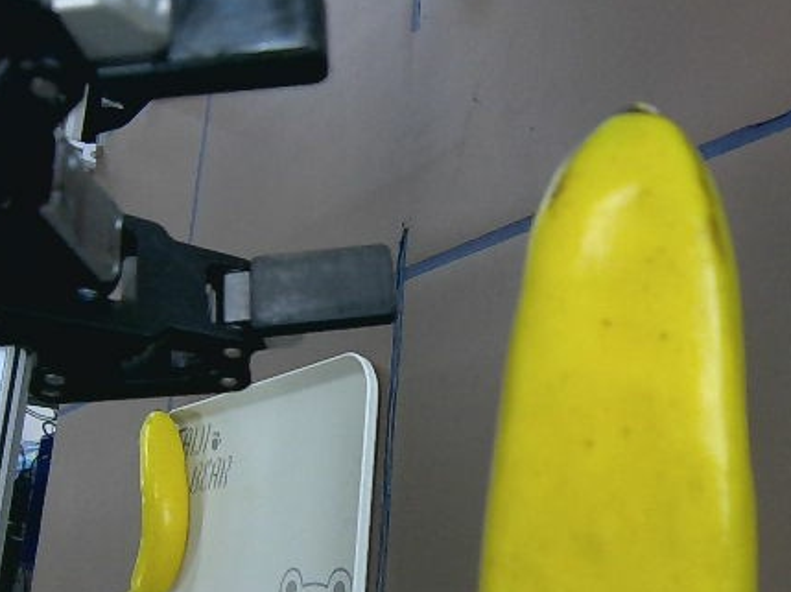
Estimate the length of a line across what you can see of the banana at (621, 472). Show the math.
Real size ≈ 4.0 cm
Opposite edges: (493, 469), (751, 477)
Apparent size = √((751 - 493)² + (477 - 469)²) = 258 px
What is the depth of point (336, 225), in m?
0.710
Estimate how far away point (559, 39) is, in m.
0.543
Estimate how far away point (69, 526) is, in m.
1.065
